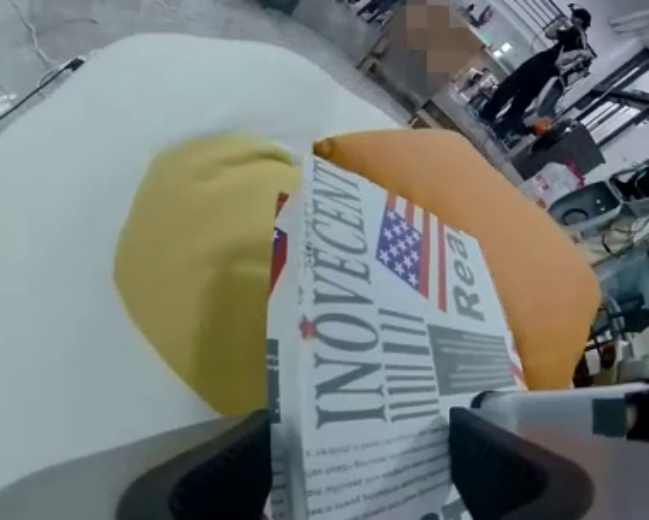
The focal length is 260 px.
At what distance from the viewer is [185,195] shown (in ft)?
0.662

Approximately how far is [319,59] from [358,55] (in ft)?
2.641

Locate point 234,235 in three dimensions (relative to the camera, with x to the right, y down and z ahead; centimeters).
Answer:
(-7.1, -2.0, 20.4)

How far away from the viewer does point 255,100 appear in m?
0.311

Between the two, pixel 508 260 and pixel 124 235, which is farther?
pixel 508 260

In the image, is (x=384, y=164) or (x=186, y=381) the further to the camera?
(x=384, y=164)

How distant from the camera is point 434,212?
31.0 cm

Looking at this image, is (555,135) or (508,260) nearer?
(508,260)

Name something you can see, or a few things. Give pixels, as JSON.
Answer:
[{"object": "book", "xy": [391, 367]}]

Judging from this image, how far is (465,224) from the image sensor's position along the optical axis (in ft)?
0.986

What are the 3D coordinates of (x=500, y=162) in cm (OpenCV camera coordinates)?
(141.5, -83.9, 178.9)

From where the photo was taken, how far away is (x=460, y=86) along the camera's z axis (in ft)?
7.290

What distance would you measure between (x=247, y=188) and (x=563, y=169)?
228.3cm

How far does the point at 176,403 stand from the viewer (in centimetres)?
13.2

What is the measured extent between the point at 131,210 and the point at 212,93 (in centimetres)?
18.5

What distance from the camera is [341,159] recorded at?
1.252 feet

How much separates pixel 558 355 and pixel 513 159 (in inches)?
104.84

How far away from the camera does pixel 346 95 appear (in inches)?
19.30
